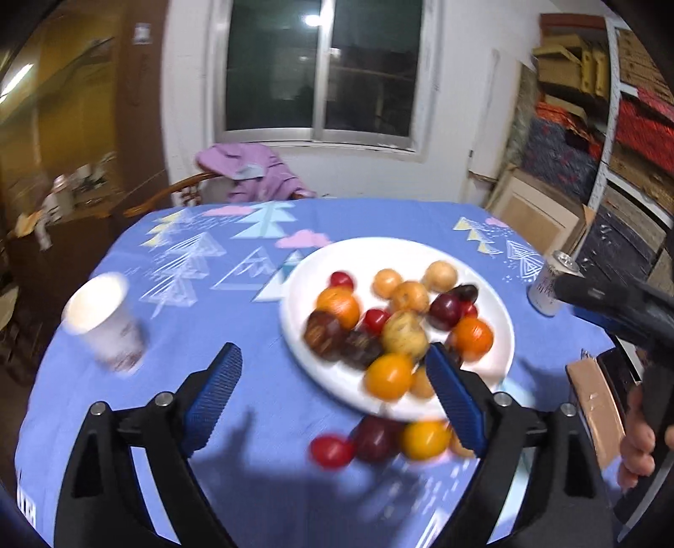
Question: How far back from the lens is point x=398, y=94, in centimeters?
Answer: Around 112.2 cm.

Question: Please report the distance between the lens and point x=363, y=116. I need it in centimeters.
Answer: Around 119.1 cm.

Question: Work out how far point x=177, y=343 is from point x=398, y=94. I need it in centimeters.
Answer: Around 148.1 cm.

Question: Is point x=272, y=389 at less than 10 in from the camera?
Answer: Yes.

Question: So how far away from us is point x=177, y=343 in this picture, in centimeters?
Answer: Around 23.2 cm.

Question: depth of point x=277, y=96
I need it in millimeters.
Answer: Around 1086 mm.

